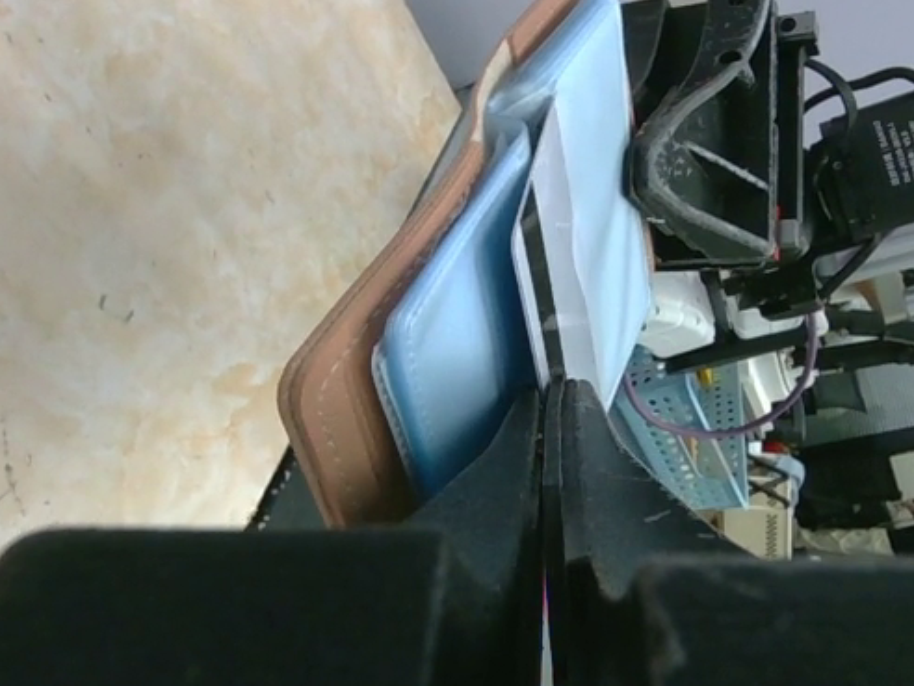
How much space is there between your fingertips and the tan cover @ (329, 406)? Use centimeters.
Around 5.9 cm, I'd say.
